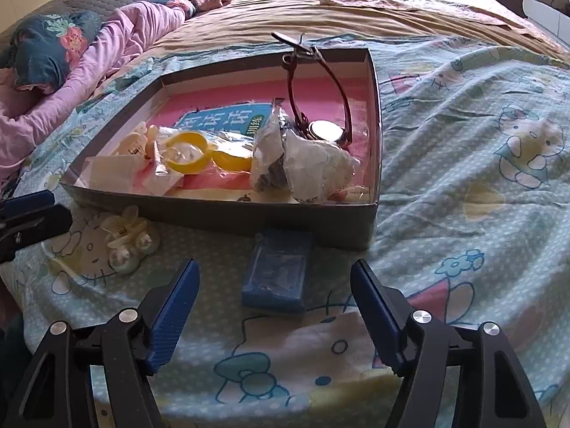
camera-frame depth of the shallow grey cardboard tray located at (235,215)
about 14 cm
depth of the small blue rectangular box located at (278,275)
about 12 cm
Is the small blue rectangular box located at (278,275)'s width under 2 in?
yes
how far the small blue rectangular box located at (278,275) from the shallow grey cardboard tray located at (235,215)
about 4 cm
